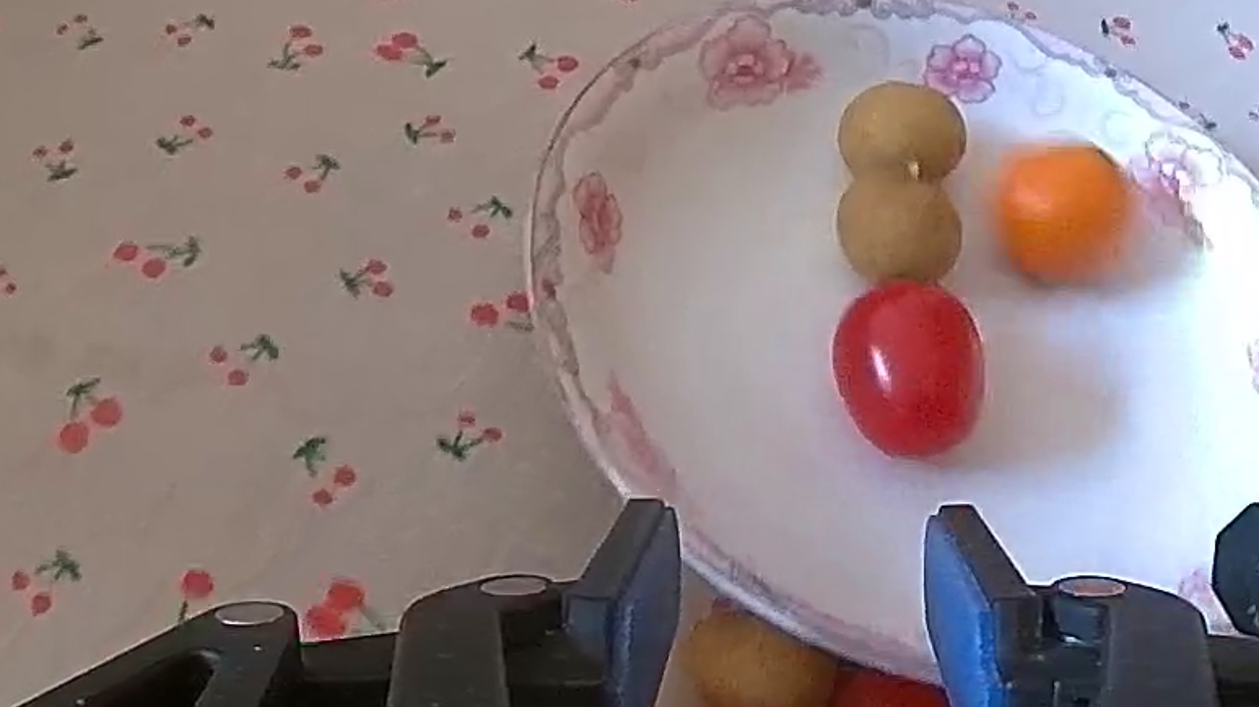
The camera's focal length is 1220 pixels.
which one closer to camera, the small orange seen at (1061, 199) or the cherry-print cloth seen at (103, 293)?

That would be the cherry-print cloth.

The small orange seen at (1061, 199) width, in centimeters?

My estimate is 3.2 cm.

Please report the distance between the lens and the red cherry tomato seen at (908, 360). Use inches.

Close to 9.4 in.

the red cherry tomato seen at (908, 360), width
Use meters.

About 0.030 m across.

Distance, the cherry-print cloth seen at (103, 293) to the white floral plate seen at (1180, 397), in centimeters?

Roughly 24.2 cm.

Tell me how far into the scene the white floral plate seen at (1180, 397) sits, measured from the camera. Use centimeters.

It's 27.6 cm away.

